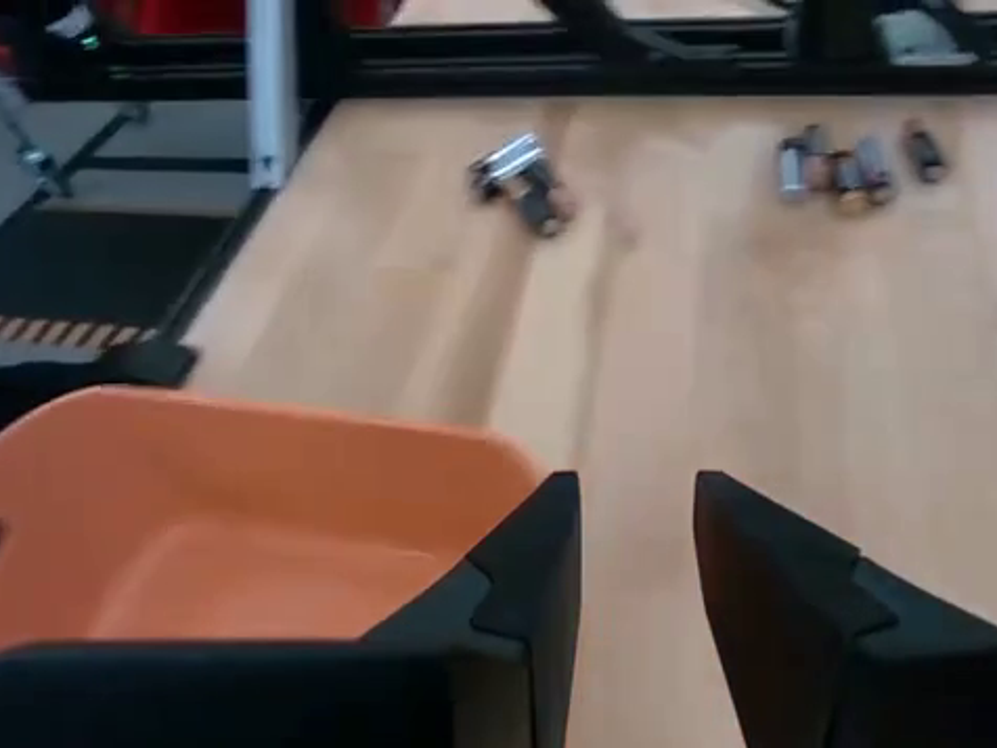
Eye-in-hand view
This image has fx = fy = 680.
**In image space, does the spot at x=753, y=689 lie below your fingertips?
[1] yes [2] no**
[1]

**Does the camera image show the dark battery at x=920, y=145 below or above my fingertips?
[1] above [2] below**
[1]

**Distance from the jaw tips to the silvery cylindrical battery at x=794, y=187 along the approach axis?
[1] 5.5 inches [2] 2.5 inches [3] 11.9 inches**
[3]

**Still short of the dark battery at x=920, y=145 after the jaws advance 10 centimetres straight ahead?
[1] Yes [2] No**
[1]

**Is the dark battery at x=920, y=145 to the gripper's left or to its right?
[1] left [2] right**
[2]

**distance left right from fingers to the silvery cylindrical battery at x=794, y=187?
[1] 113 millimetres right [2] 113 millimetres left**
[1]

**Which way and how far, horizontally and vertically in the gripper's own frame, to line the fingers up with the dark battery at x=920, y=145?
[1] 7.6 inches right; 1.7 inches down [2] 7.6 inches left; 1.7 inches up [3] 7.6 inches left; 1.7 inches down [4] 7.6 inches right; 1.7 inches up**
[4]

